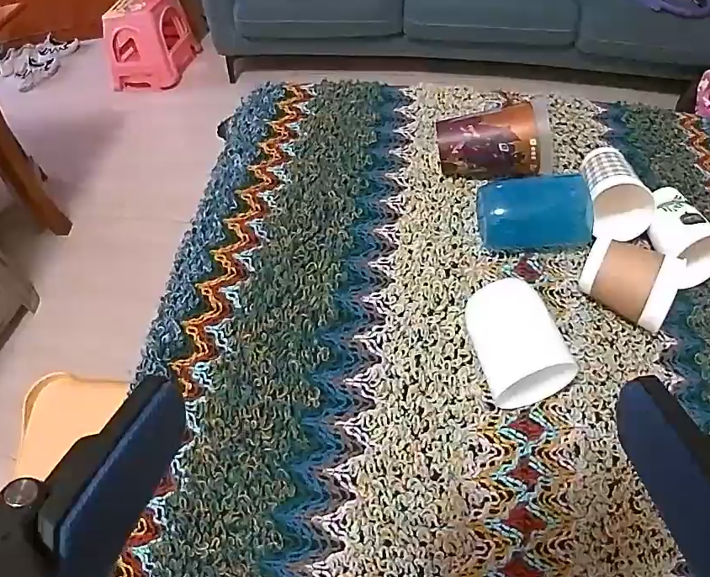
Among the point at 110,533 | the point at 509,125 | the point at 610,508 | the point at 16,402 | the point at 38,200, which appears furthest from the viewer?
the point at 38,200

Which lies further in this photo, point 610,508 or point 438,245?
point 438,245

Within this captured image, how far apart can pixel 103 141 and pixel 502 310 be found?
1761 mm

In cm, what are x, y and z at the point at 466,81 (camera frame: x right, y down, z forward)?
(36.3, -68.0, 157.8)

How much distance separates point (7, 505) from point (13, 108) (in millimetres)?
2547

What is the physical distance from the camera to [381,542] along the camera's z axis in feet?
1.081

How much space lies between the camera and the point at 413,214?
502 millimetres

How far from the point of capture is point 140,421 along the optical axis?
0.093 metres

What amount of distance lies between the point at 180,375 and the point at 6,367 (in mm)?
1115

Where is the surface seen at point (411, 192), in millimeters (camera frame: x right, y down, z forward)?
(58, -98, 519)

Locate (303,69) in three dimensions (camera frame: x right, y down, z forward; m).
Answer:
(-0.192, -0.763, 1.698)

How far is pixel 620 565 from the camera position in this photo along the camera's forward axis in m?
0.298

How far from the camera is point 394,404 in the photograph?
391mm

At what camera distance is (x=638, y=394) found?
9.6 cm

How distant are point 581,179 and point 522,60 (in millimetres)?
1288

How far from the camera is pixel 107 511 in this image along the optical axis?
3.10 inches

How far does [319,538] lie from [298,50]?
5.272ft

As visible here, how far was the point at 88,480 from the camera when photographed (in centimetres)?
7.6

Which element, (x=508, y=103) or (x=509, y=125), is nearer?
(x=509, y=125)

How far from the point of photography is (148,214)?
1.460 metres

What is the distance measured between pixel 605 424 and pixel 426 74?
148.9 cm

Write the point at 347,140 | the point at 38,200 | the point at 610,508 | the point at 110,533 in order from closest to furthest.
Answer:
the point at 110,533, the point at 610,508, the point at 347,140, the point at 38,200

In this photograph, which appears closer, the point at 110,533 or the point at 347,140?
the point at 110,533
